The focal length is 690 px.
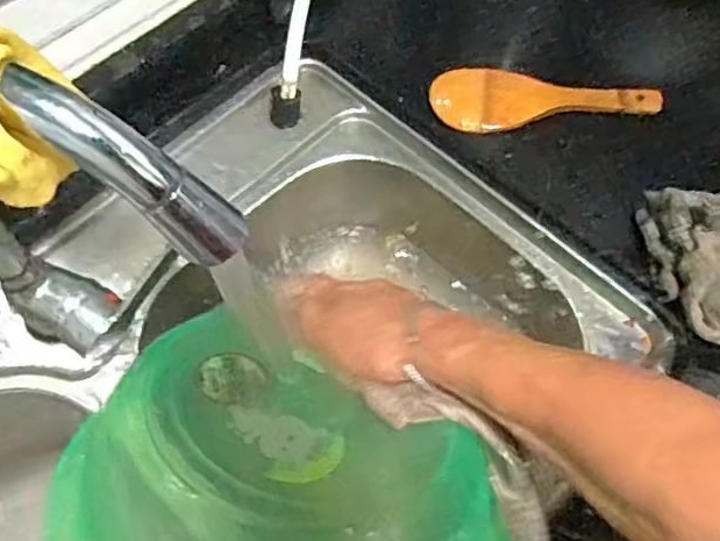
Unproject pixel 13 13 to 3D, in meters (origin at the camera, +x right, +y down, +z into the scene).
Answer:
(-0.242, -0.179, 0.464)

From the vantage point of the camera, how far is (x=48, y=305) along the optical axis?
0.49 metres

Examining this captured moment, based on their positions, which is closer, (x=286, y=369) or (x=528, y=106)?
(x=286, y=369)

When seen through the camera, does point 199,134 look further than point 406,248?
No

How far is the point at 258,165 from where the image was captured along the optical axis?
0.62 meters

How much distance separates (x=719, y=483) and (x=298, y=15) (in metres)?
0.49

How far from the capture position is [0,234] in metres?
0.44

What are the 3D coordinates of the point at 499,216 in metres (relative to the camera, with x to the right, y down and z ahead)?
(0.119, -0.047, 0.600)

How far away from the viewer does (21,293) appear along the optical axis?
488 mm

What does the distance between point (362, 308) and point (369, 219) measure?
0.30 metres

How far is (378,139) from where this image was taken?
24.87 inches

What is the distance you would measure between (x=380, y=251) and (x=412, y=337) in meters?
0.31

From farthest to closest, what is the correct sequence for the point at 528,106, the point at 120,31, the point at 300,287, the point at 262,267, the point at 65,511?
the point at 262,267 > the point at 528,106 > the point at 120,31 > the point at 300,287 > the point at 65,511

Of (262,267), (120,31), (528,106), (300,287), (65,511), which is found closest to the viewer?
(65,511)

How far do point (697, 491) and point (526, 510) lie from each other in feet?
0.58

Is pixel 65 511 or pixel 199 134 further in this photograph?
pixel 199 134

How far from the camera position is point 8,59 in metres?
0.25

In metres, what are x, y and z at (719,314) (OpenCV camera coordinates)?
(0.245, 0.029, 0.490)

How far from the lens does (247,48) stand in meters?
0.63

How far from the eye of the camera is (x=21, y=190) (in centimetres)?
26.6

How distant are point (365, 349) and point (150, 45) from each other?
33.8cm

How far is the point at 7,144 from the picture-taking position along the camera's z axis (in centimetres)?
25.1

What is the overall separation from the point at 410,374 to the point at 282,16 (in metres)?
0.38
